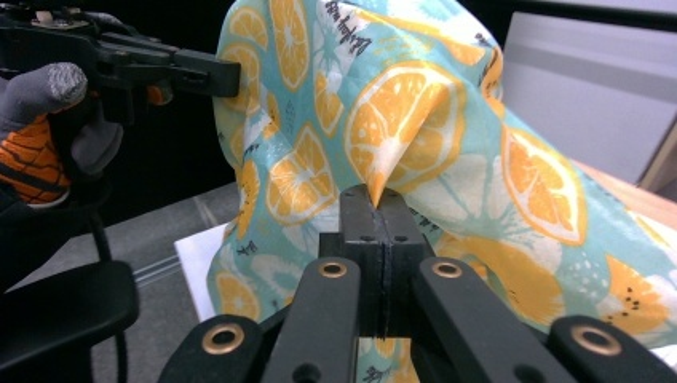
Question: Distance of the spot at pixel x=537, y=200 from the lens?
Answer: 12 cm

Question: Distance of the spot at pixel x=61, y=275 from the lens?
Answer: 33 cm

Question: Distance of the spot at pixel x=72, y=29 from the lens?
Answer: 20 cm

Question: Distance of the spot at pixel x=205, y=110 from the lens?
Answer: 122 cm

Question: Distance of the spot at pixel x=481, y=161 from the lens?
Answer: 12 cm

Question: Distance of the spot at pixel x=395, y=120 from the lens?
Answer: 11 cm

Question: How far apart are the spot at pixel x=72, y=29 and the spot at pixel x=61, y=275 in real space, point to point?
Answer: 25 cm

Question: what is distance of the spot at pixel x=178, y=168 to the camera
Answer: 129 cm

